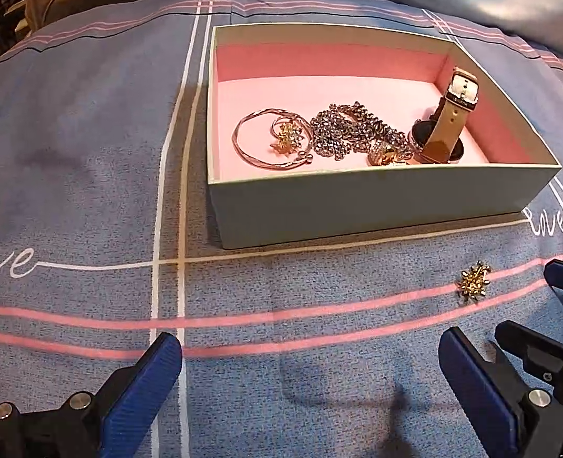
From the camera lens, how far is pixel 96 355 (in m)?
0.121

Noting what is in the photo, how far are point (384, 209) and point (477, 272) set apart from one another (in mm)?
68

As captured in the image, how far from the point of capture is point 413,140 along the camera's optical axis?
7.79 inches

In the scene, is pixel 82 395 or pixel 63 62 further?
pixel 63 62

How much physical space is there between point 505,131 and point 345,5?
0.263 meters

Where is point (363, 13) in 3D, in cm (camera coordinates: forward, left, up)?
(31.1, -9.0, 25.5)

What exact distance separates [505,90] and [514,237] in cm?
22.6

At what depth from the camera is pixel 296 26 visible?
0.196 metres

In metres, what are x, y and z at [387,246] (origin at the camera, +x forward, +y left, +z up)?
(0.158, -0.054, -0.009)

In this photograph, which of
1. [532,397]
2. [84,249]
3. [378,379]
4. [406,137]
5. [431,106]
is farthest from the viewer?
[431,106]

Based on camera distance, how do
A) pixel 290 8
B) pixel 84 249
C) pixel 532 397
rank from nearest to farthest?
pixel 532 397 → pixel 84 249 → pixel 290 8

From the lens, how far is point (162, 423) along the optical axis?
0.109m

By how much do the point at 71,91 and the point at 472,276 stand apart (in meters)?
0.330

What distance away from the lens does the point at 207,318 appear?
5.41 inches

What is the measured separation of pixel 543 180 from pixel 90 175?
0.917 feet

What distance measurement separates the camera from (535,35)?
0.368 metres

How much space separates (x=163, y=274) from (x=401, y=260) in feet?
0.388

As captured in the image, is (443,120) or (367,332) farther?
(443,120)

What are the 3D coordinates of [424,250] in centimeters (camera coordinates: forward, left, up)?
(15.8, -7.5, -1.1)

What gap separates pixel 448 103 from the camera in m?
0.161

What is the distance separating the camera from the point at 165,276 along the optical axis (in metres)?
0.146

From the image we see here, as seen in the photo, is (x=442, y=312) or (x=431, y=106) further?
(x=431, y=106)

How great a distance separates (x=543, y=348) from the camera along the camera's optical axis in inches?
4.04
